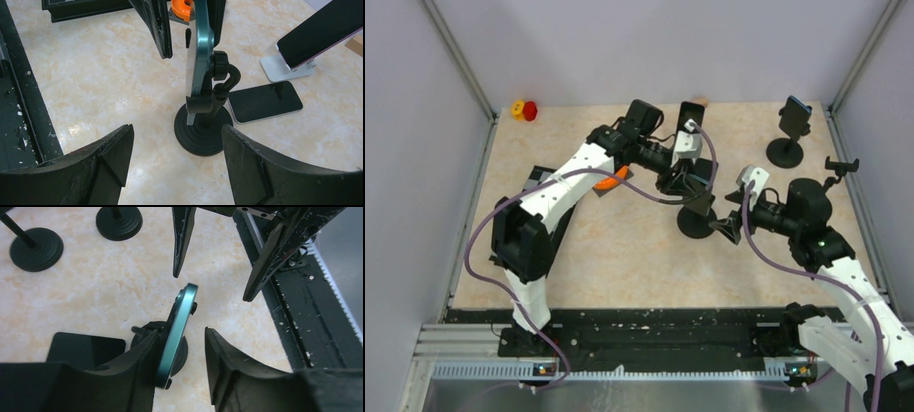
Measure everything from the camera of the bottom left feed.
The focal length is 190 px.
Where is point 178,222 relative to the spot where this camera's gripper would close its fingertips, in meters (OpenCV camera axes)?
(-0.005, -0.092, 0.005)

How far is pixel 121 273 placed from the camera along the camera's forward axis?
417 millimetres

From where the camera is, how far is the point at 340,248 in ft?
1.460

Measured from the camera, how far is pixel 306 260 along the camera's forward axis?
430 mm

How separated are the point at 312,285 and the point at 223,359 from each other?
1.405 feet

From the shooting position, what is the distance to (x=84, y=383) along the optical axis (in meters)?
0.032

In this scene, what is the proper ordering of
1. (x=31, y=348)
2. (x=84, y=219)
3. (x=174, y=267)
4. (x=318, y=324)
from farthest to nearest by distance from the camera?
1. (x=84, y=219)
2. (x=318, y=324)
3. (x=31, y=348)
4. (x=174, y=267)

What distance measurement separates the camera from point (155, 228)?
45.8 centimetres

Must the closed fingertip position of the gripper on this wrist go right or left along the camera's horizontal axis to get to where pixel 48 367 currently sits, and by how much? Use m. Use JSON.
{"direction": "left", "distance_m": 0.025}

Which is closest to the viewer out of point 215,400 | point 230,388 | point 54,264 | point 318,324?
point 230,388

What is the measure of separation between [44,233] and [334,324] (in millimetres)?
679

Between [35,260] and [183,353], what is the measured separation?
0.386 m

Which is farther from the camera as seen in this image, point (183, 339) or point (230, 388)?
point (183, 339)

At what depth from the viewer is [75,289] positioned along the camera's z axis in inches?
15.90

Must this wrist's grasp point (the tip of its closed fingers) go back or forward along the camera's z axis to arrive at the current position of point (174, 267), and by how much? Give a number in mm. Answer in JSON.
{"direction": "forward", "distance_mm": 33}

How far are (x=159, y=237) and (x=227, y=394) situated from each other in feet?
1.447

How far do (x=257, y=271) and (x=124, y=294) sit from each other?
306mm

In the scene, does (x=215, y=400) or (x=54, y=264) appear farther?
(x=54, y=264)

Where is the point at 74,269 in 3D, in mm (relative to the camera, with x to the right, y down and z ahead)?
(-252, -92, 419)

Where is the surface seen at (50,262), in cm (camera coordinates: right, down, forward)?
(-30.2, -10.6, 41.4)

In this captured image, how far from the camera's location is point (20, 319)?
1.249 feet

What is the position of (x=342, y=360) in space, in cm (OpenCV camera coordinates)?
(31.5, 10.2, 36.5)

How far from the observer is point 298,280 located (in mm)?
417

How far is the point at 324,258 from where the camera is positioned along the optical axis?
0.437 m

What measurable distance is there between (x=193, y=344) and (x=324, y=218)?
0.961 feet

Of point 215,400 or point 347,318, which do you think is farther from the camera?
point 347,318

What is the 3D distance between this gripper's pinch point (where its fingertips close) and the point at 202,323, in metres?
0.241
